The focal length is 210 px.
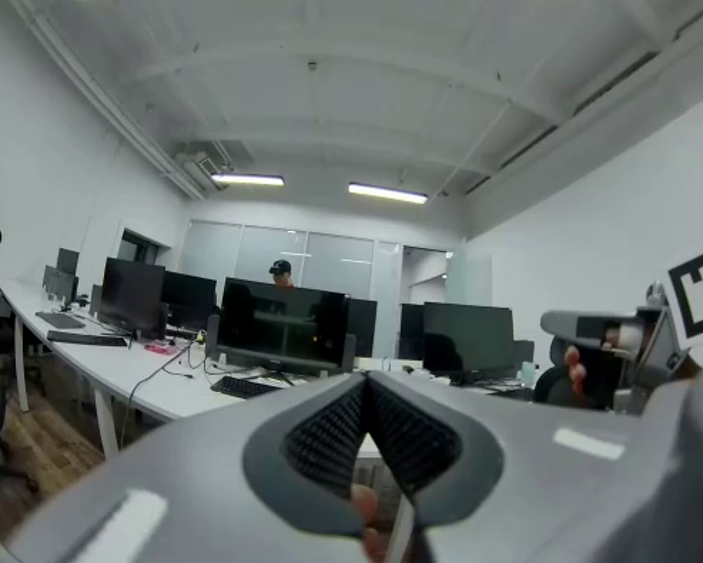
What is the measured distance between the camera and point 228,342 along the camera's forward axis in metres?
0.93

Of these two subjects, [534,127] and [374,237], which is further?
[374,237]

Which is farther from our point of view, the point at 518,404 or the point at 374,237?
the point at 374,237

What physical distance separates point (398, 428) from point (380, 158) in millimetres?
3665

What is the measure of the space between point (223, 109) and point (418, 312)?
11.262 feet

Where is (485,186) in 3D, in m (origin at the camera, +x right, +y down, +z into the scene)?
(2.253, -1.596, 3.057)

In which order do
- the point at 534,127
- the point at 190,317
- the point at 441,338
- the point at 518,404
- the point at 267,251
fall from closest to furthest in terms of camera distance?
the point at 518,404 < the point at 441,338 < the point at 190,317 < the point at 534,127 < the point at 267,251

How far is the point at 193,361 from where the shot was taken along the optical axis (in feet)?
3.08

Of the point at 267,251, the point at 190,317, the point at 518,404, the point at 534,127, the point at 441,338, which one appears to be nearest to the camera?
the point at 518,404

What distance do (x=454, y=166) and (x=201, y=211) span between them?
4.39 meters

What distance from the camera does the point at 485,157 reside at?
2.72m

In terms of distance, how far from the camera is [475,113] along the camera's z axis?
193.0cm

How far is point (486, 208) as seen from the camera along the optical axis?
303.2 cm

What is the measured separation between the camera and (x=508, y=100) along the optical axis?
4.478ft

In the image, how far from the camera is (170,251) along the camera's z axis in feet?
10.95

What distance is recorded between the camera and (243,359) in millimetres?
1031

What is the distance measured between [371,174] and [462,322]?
335.1cm

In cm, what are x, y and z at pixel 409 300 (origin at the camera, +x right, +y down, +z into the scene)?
(103.5, 33.5, 373.6)

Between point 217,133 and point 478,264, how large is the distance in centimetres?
447.4

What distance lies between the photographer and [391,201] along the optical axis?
358.6 cm

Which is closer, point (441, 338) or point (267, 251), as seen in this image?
point (441, 338)

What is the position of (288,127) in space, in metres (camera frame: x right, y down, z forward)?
(-0.894, -2.139, 2.542)

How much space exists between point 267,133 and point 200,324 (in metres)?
2.65
